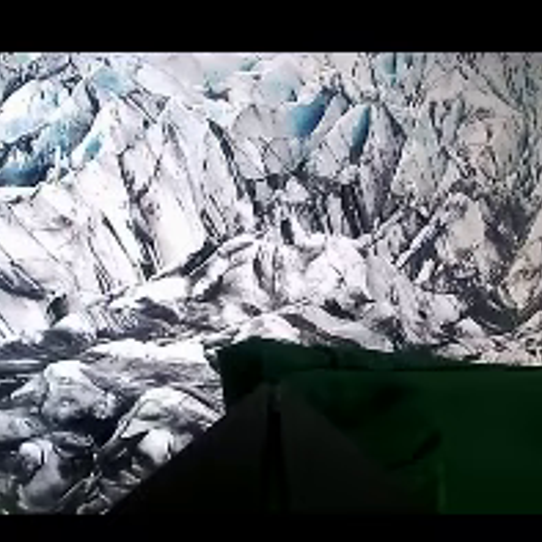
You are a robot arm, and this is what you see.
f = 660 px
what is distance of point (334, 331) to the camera Around 0.508 metres.
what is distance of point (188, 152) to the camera Around 0.472 metres.
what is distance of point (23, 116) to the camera Around 0.422 metres.
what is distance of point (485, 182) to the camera Around 0.603 metres.
